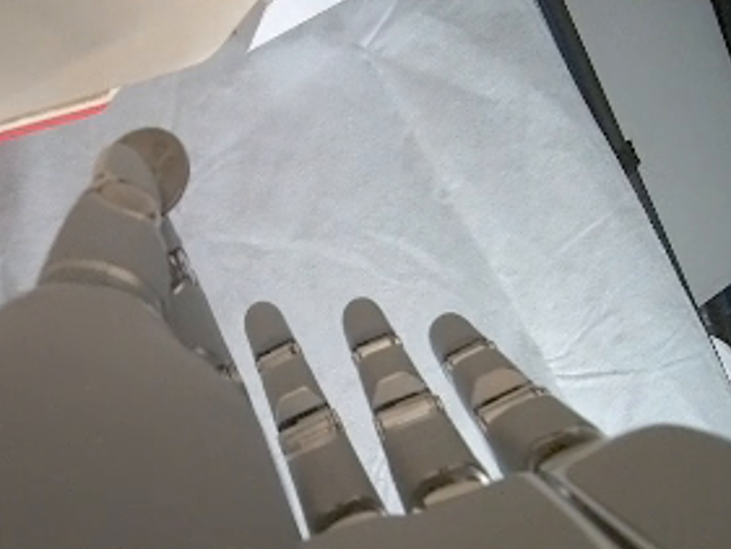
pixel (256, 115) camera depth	19 inches
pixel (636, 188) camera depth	24 inches
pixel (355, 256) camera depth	20 inches
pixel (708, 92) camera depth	51 inches
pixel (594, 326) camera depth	23 inches
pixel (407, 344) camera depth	21 inches
